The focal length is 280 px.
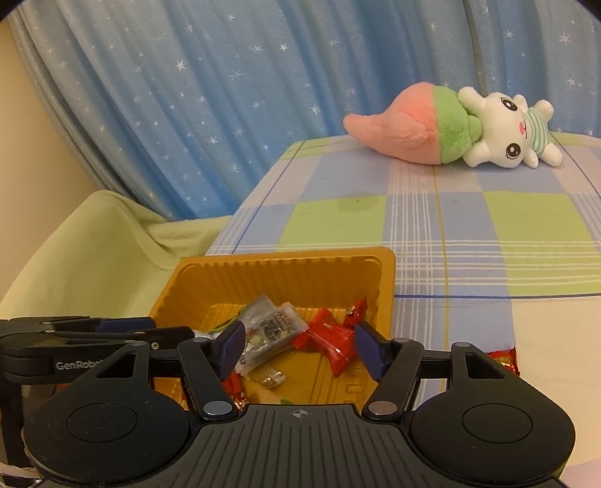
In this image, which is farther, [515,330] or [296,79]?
[296,79]

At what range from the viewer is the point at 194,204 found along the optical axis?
1.09m

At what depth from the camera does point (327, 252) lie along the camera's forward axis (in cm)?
27.2

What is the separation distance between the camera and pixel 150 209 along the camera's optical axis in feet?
3.75

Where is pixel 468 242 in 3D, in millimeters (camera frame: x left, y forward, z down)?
(-201, 291, -21)

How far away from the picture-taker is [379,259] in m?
0.24

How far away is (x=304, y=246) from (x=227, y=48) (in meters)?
0.58

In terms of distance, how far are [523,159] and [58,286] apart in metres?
1.39

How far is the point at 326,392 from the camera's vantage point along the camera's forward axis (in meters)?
0.24

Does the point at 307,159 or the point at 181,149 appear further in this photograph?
the point at 181,149

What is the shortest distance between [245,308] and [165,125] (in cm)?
87.1

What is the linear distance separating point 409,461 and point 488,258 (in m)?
0.30

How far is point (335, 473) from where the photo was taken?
1.54 inches

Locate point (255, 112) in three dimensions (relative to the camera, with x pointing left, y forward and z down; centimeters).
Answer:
(12.3, 69.5, -40.9)

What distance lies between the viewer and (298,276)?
0.967ft

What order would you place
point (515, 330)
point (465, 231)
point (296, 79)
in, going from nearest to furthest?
point (515, 330) → point (465, 231) → point (296, 79)

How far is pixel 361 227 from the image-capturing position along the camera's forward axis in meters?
0.37
